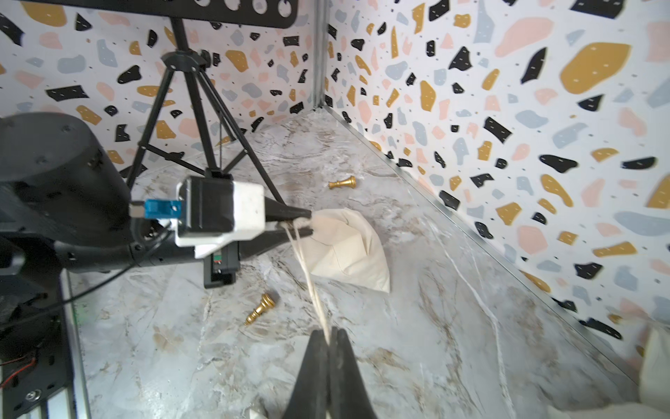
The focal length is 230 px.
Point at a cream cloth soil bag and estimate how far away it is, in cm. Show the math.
Pixel: (352, 266)
Opposite edges: (341, 281), (357, 212)
Size in the image = √((357 - 341)² + (281 - 212)²) = 71 px
Physical size ≈ 14.0 cm
Distance = focal length · physical size / size in the image = 230 · 14.0 / 71 = 45.4 cm
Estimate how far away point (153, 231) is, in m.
0.206
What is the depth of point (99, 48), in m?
0.442
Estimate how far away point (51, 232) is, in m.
0.176
